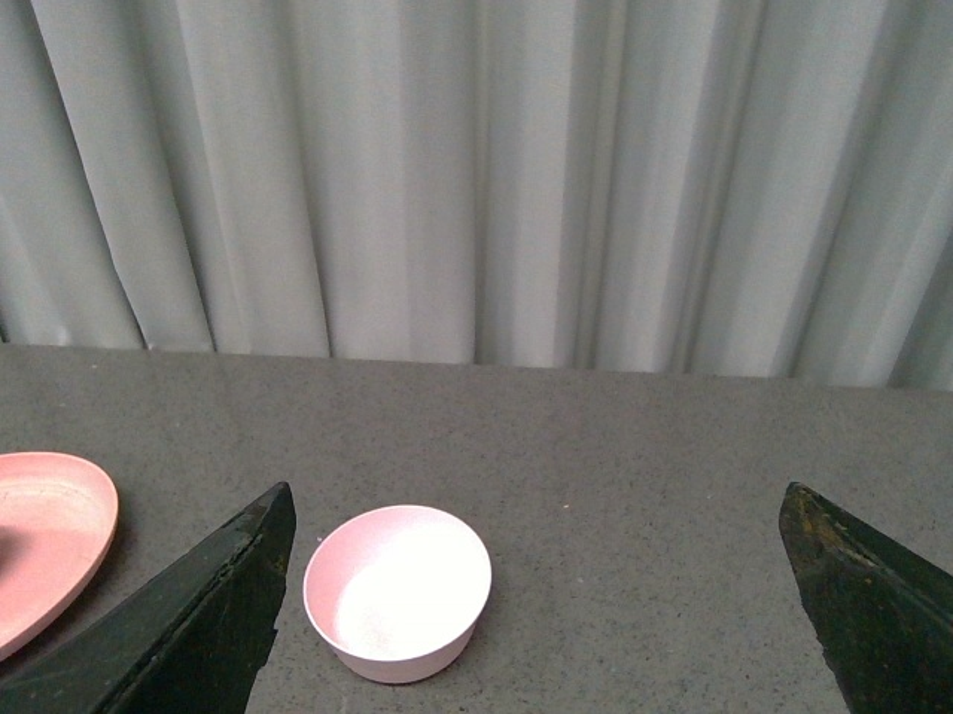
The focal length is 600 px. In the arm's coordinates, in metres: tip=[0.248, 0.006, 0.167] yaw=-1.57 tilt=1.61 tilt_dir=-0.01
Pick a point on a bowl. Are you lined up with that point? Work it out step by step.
Bowl: pixel (398, 591)
Going straight down, the gripper lands: below the image
Gap right in the image ≈ -0.070 m
Gap up in the image ≈ 0.228 m
Image right, in the arm's axes = (cos(yaw), sin(yaw)) = (cos(-1.57), sin(-1.57)) = (0.001, -1.000)
Image up, in the arm's axes = (-sin(yaw), cos(yaw)) = (1.000, 0.001)
Move = gap right * image right + gap up * image up = -0.070 * (0.001, -1.000) + 0.228 * (1.000, 0.001) = (0.228, 0.070) m
Goal = tip + move = (0.248, 0.006) + (0.228, 0.070) = (0.476, 0.076) m
Distance to move = sqrt(0.228^2 + 0.070^2) = 0.239 m
Lined up (within 0.02 m)? 0.239 >= 0.02, so no
